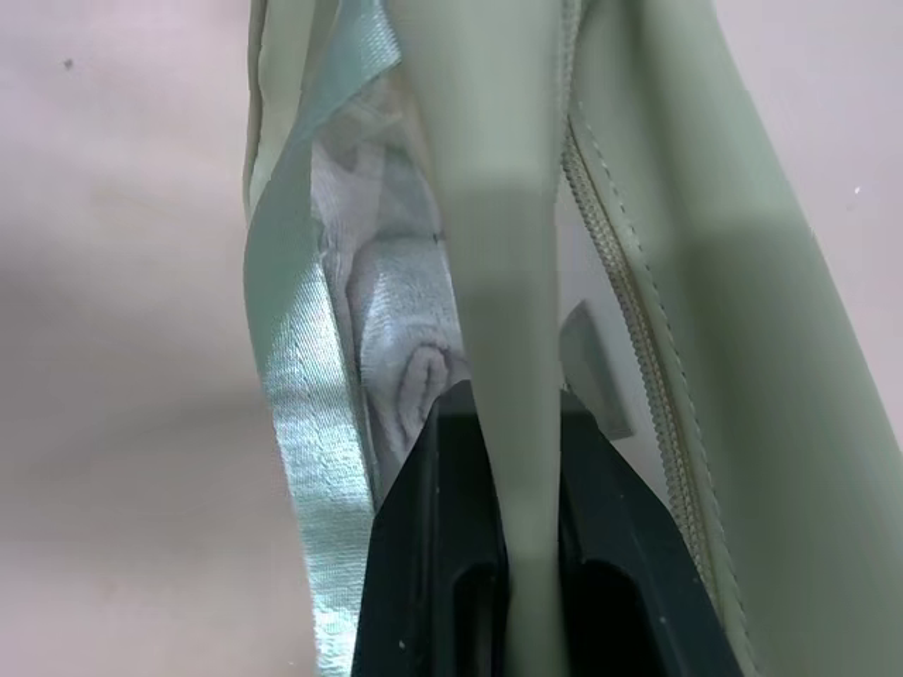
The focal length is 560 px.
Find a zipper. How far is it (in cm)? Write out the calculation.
Position in the image: (675, 454)
Endpoints: (568, 125), (719, 605)
Apparent size = sqrt((719 - 568)^2 + (605 - 125)^2) = 503 px
Actual size: about 7.3 cm
Depth = focal length * actual size / apparent size = 560 * 7.3 / 503 = 8.1 cm
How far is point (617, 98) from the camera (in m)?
0.084
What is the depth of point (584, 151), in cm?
8.2
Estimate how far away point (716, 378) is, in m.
0.078
